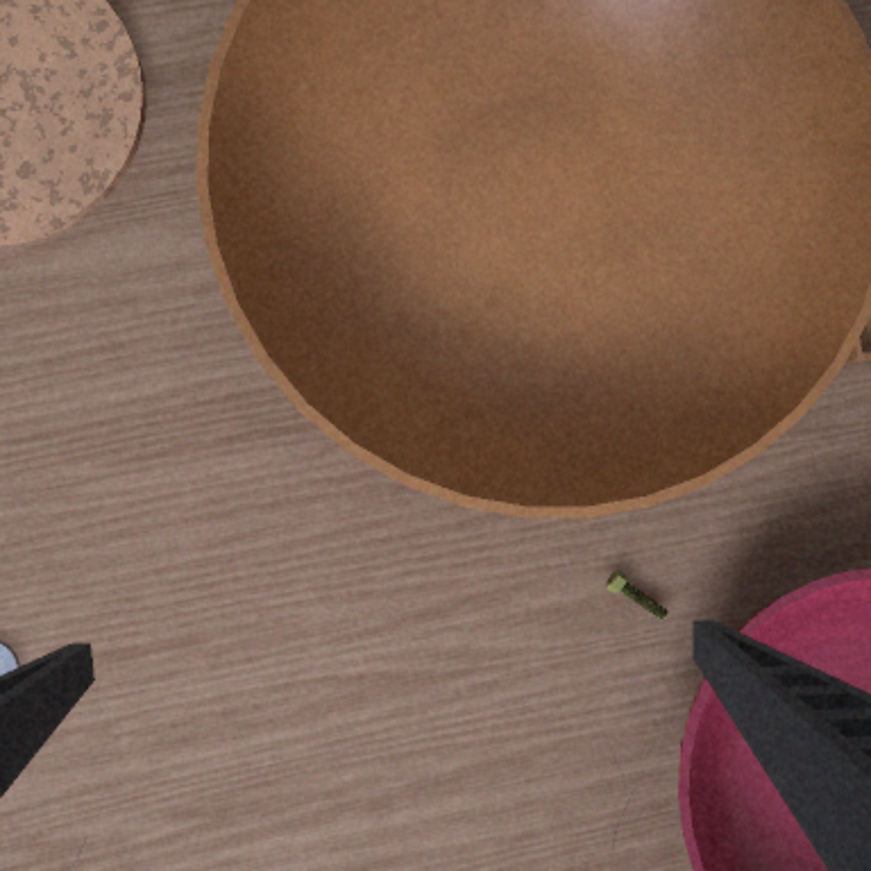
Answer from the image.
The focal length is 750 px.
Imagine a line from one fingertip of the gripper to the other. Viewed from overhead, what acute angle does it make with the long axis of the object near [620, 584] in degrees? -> 37
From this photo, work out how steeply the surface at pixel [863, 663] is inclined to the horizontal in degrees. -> 2
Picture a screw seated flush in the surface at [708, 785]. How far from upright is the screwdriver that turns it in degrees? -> 39
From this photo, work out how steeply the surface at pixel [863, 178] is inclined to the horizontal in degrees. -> 65
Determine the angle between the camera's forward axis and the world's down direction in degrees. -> 4
